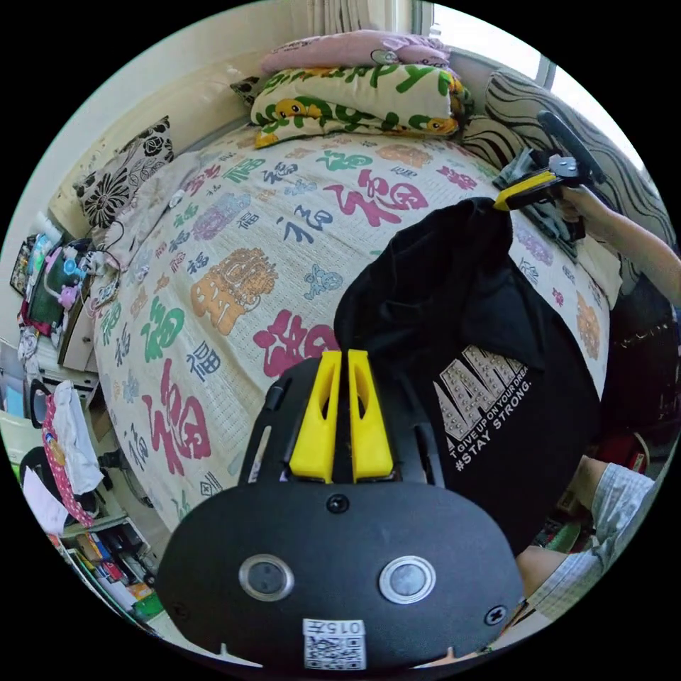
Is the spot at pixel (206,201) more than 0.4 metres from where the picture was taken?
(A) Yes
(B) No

(A)

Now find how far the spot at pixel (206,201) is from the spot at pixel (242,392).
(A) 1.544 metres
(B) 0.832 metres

(B)

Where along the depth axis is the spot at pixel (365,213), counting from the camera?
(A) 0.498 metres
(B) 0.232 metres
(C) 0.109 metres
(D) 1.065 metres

(A)

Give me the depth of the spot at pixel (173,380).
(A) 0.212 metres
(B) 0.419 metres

(B)

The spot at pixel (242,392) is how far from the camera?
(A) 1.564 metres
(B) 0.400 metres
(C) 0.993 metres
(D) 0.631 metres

(B)

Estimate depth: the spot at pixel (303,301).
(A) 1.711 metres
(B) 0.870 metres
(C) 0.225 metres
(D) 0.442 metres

(D)

